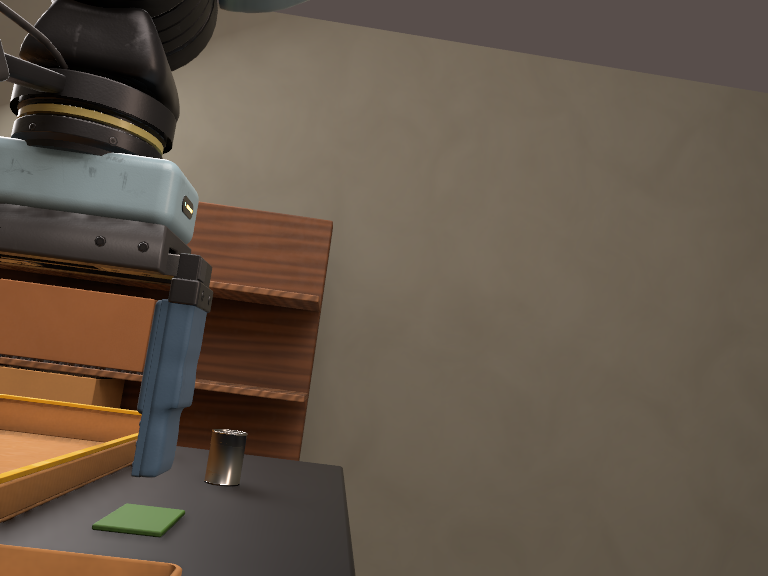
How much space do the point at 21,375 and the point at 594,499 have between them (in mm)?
2415

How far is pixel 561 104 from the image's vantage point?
3.19m

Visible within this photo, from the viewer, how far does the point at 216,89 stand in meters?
3.06

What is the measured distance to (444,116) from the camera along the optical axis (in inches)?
123.52

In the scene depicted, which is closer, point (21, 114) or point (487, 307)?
point (21, 114)

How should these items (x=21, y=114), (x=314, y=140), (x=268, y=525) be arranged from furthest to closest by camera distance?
(x=314, y=140)
(x=268, y=525)
(x=21, y=114)

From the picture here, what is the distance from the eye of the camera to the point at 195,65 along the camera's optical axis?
3072 millimetres

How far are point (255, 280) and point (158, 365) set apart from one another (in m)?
2.45

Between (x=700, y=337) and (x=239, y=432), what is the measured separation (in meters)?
2.53

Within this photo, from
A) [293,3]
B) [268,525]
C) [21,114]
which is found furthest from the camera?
[268,525]

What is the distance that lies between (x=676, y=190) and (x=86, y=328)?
271.7cm

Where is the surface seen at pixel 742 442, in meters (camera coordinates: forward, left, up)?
(3.040, -1.685, -0.726)

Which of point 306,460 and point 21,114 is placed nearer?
point 21,114

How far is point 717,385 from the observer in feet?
10.06

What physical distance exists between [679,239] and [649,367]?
64.6 cm

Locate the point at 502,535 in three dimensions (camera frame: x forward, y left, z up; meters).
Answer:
(2.895, -0.530, -1.108)

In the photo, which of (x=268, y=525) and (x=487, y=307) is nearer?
(x=268, y=525)

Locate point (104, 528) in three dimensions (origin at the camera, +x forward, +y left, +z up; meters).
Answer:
(0.836, 0.361, -0.311)

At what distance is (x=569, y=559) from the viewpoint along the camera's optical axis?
2.90 meters

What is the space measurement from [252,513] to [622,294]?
8.109 ft

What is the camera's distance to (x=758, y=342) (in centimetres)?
311.1

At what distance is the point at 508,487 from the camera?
2.93 meters

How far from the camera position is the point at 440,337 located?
2992mm
